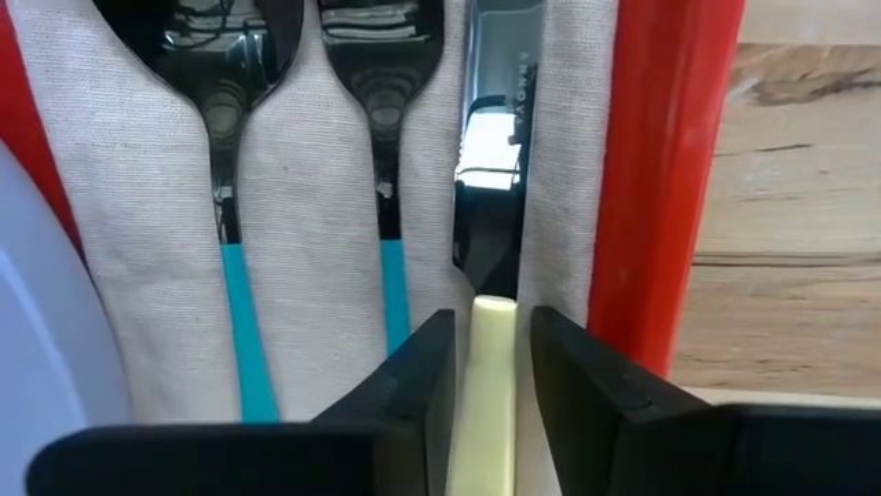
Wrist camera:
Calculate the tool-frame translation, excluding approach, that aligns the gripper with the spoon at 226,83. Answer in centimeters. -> left by 5.8 cm, then up by 5.5 cm
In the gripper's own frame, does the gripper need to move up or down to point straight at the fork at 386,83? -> up
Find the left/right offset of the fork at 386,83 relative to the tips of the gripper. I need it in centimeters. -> left by 2.4 cm
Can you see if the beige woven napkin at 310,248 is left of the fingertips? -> yes
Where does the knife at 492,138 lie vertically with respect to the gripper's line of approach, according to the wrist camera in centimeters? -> up by 4.4 cm
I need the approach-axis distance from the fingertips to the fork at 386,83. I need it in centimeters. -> 0.5 cm
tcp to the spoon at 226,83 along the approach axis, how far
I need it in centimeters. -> 0.6 cm
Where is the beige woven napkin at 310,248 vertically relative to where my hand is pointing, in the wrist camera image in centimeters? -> up by 1.8 cm
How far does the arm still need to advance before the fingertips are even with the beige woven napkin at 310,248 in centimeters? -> 0.5 cm
